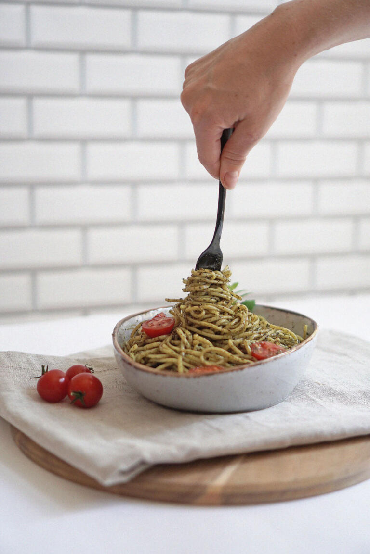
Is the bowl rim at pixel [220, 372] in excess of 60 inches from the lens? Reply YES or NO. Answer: NO
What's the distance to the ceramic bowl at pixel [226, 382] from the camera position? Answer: 75.2 centimeters
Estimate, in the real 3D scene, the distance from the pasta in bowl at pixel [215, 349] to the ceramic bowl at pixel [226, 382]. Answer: 7.5 centimeters
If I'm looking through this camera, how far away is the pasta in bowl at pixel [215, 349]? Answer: 82.4 centimeters
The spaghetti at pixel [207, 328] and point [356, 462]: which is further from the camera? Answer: the spaghetti at pixel [207, 328]
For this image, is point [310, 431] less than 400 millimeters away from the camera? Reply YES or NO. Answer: NO
